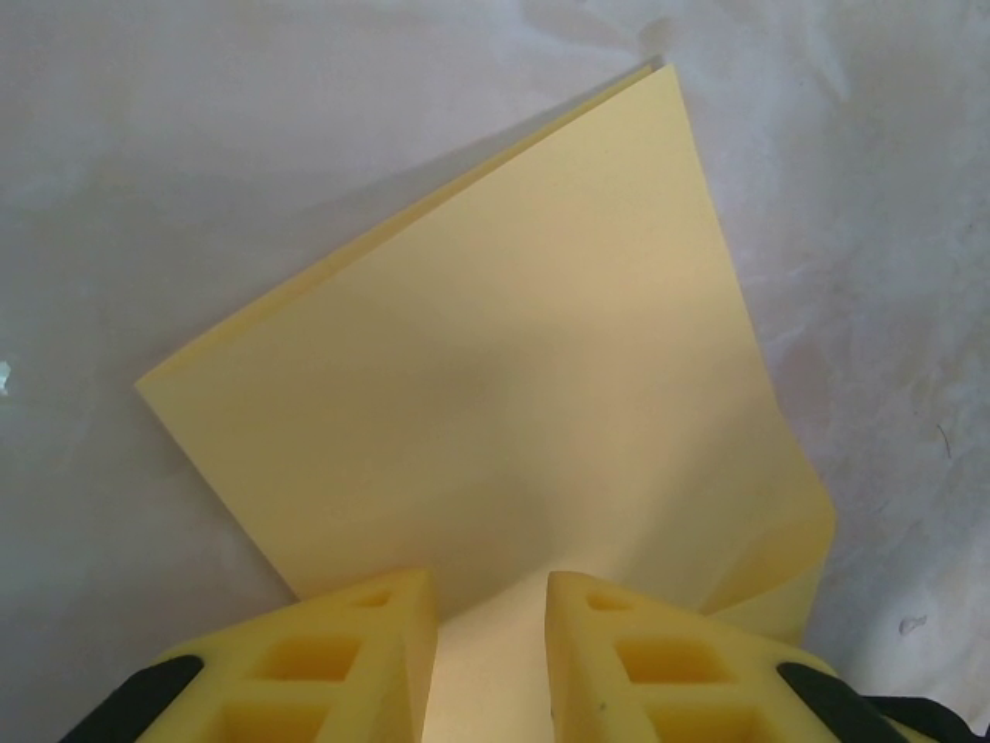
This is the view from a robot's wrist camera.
The arm's lateral step to align the jaws with the yellow paper sheet at pixel (511,390) is 3 mm to the right.
To bring the jaws onto the yellow paper sheet at pixel (511,390) vertically in the wrist view, the gripper should travel 27 mm up.
